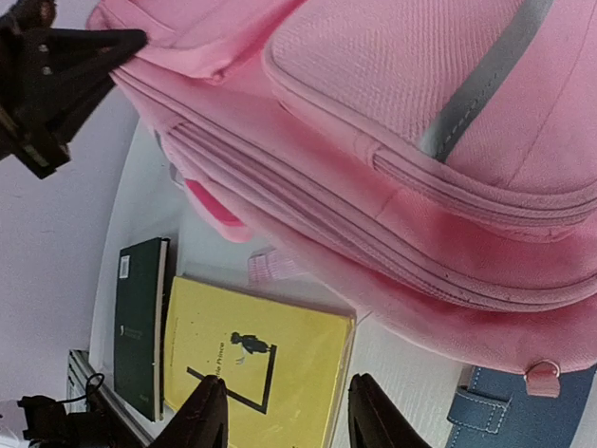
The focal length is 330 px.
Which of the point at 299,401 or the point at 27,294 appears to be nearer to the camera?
the point at 299,401

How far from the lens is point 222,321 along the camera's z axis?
11.12 inches

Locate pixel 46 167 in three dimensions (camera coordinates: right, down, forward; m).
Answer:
(-0.165, -0.037, 0.168)

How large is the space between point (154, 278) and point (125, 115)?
389 millimetres

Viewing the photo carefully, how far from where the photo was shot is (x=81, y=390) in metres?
0.46

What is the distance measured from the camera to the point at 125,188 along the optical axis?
515 mm

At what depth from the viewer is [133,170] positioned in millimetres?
512

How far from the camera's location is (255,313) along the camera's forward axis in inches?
10.34

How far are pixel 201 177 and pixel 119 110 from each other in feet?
1.83

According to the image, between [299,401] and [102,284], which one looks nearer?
[299,401]

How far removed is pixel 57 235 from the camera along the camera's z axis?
471 millimetres

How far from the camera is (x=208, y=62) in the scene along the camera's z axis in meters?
0.14

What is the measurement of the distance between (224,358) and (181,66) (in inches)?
9.29

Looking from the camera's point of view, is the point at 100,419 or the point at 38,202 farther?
the point at 38,202

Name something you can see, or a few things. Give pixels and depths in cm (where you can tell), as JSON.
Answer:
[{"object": "yellow book", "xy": [261, 366], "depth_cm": 24.5}, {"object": "bag", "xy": [393, 138]}]

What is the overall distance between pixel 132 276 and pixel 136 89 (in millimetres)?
311

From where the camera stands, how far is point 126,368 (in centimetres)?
36.3

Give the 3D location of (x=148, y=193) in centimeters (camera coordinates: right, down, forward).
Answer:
(-22.3, -4.6, 45.2)
